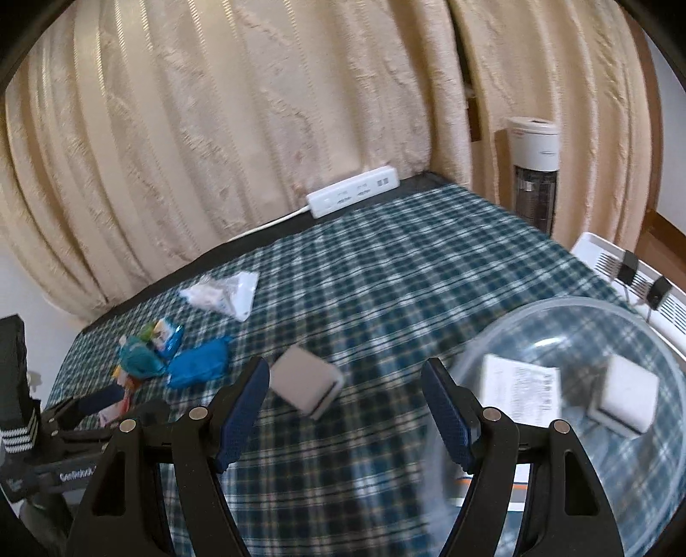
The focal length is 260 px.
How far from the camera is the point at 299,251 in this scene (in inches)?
16.35

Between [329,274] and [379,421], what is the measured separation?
0.20 meters

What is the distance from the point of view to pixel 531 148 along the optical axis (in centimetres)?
36.3

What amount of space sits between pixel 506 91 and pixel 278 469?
0.76m

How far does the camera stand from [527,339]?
0.553ft

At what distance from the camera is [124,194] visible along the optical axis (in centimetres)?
39.2

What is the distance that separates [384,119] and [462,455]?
52.7 cm

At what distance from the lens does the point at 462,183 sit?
1.541 ft

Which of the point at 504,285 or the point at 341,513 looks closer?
the point at 341,513

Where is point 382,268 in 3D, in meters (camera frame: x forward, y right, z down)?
(0.318, 0.047, -0.026)

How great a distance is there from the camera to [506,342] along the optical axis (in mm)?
166

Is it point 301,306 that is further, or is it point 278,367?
point 301,306

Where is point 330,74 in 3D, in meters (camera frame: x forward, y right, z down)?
(0.358, -0.023, -0.390)

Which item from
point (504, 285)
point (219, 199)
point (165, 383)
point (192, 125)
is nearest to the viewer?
point (504, 285)

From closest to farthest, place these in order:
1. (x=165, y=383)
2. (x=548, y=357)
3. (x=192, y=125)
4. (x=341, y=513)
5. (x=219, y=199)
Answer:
(x=341, y=513) → (x=548, y=357) → (x=165, y=383) → (x=192, y=125) → (x=219, y=199)

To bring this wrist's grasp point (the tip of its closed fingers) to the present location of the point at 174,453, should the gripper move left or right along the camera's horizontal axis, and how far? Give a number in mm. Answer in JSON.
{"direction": "left", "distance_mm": 47}

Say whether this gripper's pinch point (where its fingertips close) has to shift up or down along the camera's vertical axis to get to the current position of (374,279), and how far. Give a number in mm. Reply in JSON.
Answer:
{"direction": "up", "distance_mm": 50}

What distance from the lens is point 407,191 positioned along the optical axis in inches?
18.76

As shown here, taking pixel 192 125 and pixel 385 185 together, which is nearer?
pixel 192 125

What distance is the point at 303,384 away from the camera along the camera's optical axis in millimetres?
193

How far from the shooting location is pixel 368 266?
0.33 metres

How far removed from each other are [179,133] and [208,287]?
30.4cm

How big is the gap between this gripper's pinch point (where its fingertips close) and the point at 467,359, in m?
0.09

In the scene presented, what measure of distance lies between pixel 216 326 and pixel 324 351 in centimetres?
18.0

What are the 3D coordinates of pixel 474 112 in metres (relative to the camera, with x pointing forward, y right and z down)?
(0.420, 0.281, -0.381)

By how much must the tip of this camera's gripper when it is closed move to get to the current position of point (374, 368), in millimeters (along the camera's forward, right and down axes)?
(89, 25, 30)

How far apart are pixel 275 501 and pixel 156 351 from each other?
28.1 centimetres
